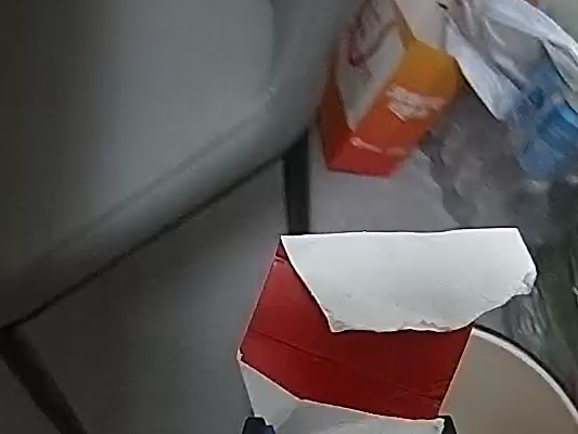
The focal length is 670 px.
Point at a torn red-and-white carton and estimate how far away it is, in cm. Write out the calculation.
Position in the image: (359, 326)
Endpoints: (255, 305), (440, 408)
Apparent size = sqrt((440 - 255)**2 + (408 - 305)**2) = 212 px
Physical size ~ 4.5 cm
Distance from the camera = focal length * physical size / apparent size = 670 * 4.5 / 212 = 14.2 cm
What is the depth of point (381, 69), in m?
0.901
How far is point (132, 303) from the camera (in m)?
0.895
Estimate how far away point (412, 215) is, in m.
1.039
